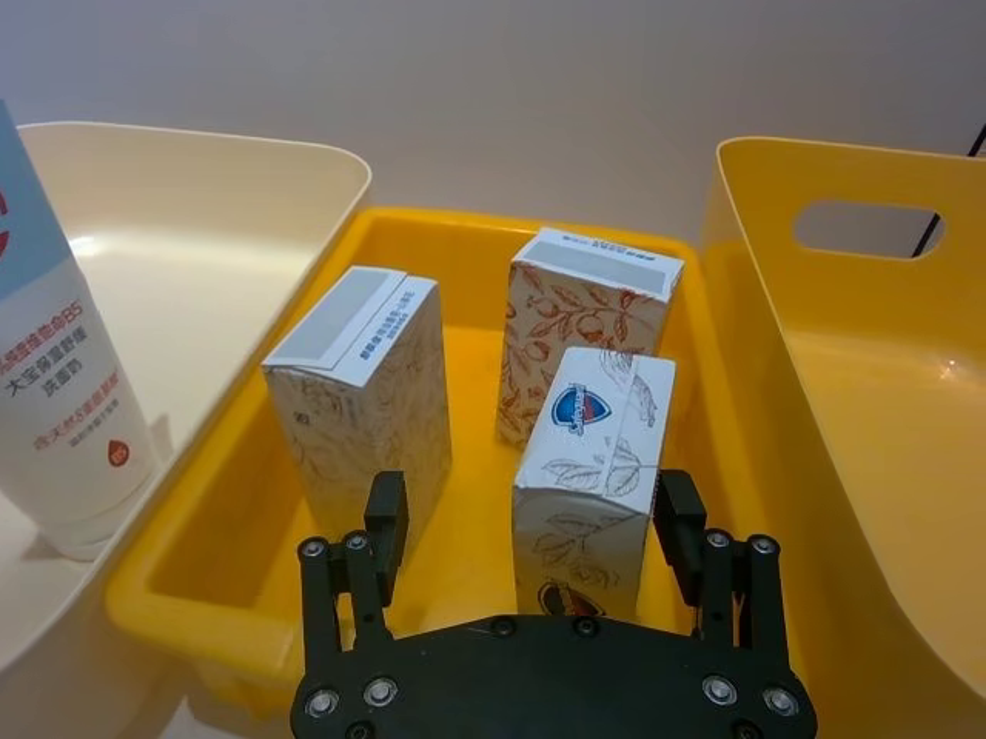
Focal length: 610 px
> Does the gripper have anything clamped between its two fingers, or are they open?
Nothing clamped; the fingers are open
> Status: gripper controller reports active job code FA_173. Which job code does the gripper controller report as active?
FA_173
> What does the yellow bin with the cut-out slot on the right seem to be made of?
It seems to be made of smooth plastic.
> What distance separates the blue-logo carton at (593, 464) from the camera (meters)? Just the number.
0.154
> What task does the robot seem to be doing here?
Picking or sorting boxed items in bins
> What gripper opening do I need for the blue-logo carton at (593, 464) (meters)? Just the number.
0.034
